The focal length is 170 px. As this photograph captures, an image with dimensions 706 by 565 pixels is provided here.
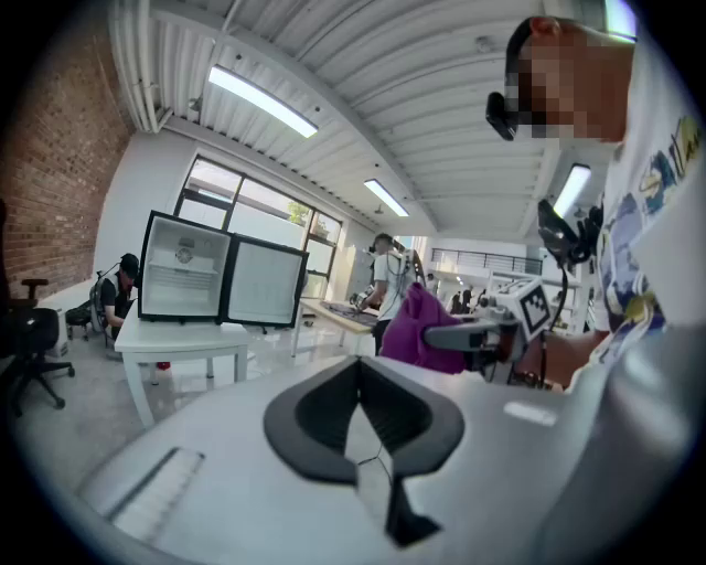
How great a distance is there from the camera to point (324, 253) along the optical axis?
156.40 inches

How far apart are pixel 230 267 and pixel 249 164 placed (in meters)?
2.552

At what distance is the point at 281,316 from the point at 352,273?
118.29 inches

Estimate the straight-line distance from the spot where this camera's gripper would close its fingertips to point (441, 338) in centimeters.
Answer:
14.2

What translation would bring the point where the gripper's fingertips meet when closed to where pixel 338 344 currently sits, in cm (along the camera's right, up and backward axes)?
(-27.3, -99.2, -234.5)

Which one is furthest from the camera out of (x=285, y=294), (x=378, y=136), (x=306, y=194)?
(x=306, y=194)

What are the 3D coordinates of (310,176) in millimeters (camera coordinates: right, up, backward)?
(-812, 1848, -2697)

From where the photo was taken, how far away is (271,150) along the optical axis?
2033mm

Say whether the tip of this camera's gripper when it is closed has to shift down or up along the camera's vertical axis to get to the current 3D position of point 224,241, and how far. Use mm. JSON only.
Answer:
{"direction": "up", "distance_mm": 240}

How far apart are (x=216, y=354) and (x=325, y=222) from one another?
12.172 ft

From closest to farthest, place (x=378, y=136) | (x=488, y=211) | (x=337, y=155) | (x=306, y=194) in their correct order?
(x=378, y=136), (x=337, y=155), (x=488, y=211), (x=306, y=194)

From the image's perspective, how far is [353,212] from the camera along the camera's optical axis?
3.838 m

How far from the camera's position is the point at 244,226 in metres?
2.538

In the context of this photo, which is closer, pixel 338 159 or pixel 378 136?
pixel 378 136

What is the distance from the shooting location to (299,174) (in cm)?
268.8

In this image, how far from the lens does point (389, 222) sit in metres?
4.091

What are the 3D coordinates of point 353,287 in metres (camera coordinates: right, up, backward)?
(-0.039, -0.236, -3.901)

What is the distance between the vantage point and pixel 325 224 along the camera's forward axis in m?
3.851

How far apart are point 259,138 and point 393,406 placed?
2974 mm

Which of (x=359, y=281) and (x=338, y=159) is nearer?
(x=338, y=159)

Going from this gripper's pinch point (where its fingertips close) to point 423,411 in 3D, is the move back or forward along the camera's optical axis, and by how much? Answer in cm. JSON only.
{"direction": "back", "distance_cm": 5.4}

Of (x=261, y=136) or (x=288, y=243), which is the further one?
(x=288, y=243)

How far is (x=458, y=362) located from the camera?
7.80 inches

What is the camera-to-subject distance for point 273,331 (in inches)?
96.20

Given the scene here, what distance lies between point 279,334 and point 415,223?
3.654 m

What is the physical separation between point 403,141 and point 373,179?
60.0 cm

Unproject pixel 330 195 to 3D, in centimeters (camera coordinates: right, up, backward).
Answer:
(-52.7, 173.5, -330.1)
